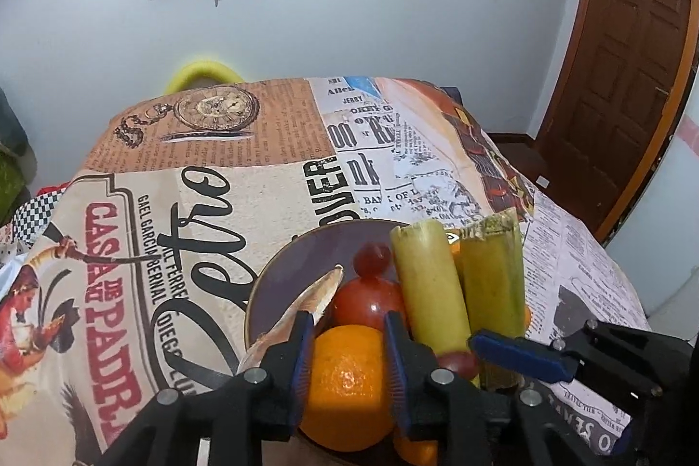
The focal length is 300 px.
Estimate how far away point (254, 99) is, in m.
0.410
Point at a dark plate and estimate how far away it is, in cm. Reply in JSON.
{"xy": [314, 252], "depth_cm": 21.8}
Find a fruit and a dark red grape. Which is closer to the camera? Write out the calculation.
Fruit: at (345, 415), depth: about 10.8 cm
Dark red grape: at (372, 259), depth: about 17.2 cm
Comparison: 10.8 < 17.2
Closer: fruit
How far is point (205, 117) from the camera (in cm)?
35.2
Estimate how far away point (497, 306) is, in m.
0.141
